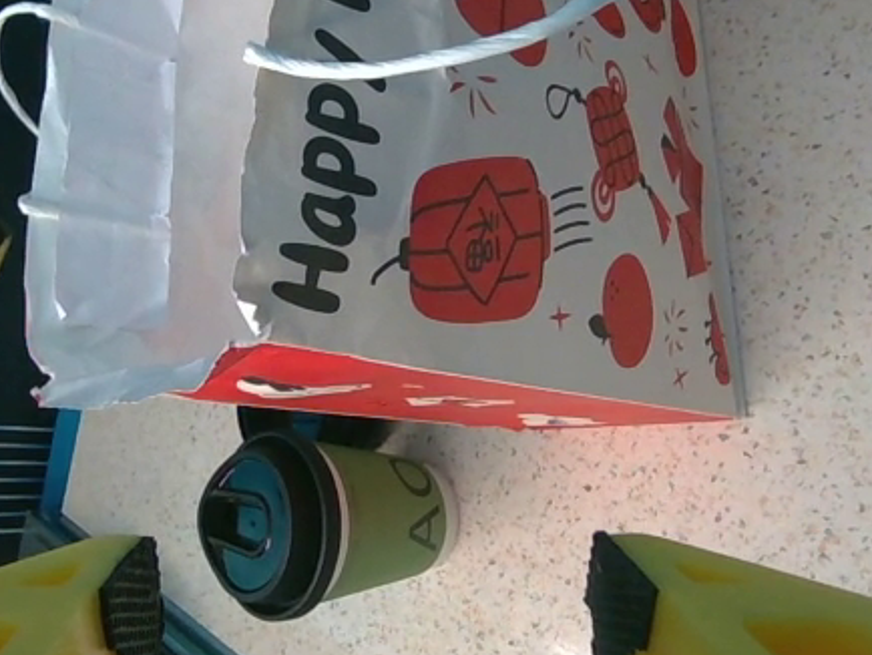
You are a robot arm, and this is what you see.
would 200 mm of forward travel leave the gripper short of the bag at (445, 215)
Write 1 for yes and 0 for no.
0
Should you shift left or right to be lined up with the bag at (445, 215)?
I'd say right.
